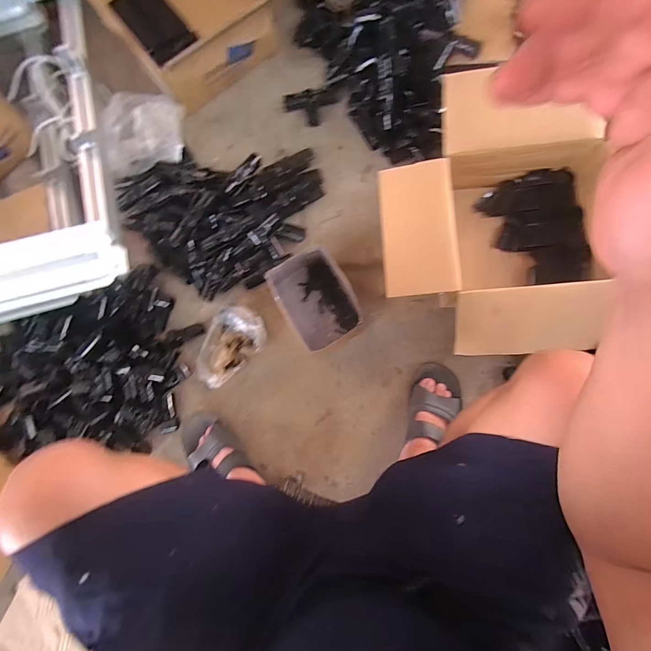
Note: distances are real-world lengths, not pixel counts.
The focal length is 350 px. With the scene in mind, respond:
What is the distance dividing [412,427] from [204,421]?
0.44m

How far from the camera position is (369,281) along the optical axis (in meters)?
0.82

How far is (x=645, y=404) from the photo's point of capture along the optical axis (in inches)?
8.03

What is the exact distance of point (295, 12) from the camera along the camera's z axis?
36.88 inches

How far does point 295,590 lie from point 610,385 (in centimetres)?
37.9

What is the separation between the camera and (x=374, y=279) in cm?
81.9

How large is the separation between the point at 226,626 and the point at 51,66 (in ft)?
4.26

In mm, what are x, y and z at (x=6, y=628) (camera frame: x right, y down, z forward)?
(-692, 658, 769)

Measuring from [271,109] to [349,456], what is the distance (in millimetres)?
881

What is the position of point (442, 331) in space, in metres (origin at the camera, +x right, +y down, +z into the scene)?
(0.254, 0.013, 0.769)

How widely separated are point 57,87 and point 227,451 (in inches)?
40.78

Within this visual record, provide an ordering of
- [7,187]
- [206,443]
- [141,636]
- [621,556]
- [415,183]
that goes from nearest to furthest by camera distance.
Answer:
[621,556], [141,636], [415,183], [206,443], [7,187]

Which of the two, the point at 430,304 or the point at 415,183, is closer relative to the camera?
the point at 415,183

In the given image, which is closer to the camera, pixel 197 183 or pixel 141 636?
pixel 141 636

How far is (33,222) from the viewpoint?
0.98m

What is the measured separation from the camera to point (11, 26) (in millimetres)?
961

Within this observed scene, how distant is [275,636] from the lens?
37.1cm

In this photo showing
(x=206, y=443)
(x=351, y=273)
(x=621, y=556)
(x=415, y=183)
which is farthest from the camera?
(x=351, y=273)

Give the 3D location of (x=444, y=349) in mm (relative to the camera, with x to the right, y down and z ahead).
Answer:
(255, 53, 761)

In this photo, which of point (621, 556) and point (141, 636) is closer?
point (621, 556)

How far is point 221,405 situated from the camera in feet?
2.52

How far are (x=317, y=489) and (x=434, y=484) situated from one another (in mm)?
383

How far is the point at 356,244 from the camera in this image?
0.83 meters
